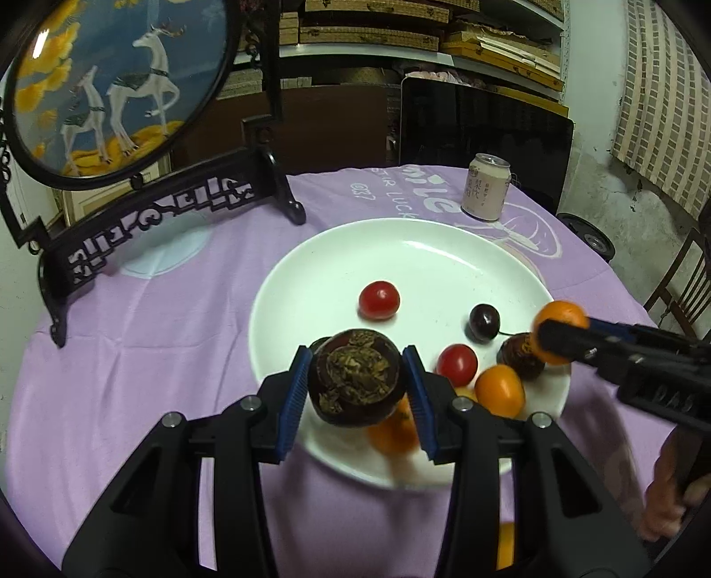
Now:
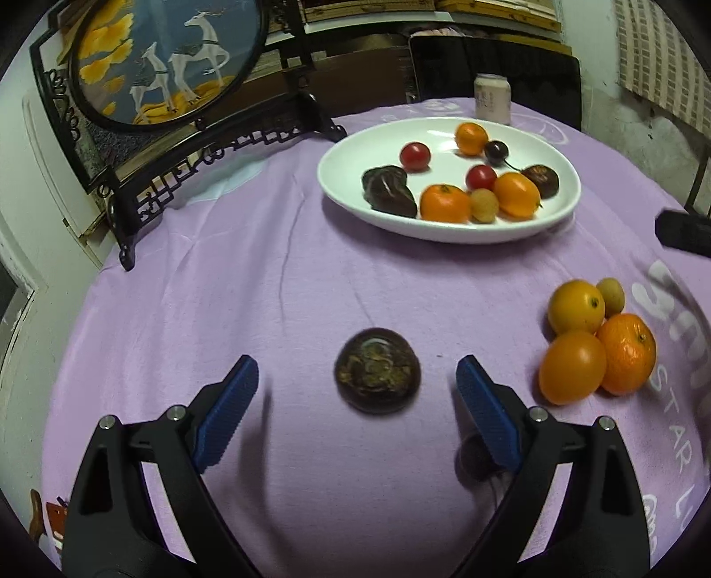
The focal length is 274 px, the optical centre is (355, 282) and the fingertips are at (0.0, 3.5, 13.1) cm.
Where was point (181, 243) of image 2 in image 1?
[105, 352]
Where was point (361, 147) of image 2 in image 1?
[317, 261]
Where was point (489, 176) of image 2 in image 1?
[469, 367]
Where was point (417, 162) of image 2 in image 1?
[381, 311]
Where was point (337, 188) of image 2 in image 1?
[268, 359]
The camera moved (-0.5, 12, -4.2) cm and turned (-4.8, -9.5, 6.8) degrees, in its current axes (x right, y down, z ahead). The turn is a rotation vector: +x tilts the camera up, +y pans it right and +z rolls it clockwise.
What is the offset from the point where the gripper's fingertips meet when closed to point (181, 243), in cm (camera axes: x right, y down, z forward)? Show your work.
In image 1: (105, 352)
Lens distortion: too large to triangulate
Depth by eye ≈ 25.7 cm
Right of the camera ≈ -19.4 cm
Down from the camera ≈ -4.2 cm
From the fingertips = (right, down, depth) - fingertips = (-19.4, -4.2, 25.7) - (0.0, 3.5, 13.1) = (-19.4, -7.7, 12.6) cm
Between the fingers? no
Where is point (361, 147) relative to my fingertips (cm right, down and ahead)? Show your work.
In image 1: (317, 261)
Lens distortion: too large to triangulate
Depth by eye ≈ 29.3 cm
Right of the camera ≈ 0.6 cm
Down from the camera ≈ -15.8 cm
From the fingertips = (right, down, depth) - fingertips = (0.6, -15.8, 29.3) - (0.0, 3.5, 13.1) = (0.6, -19.3, 16.2) cm
Between the fingers? no
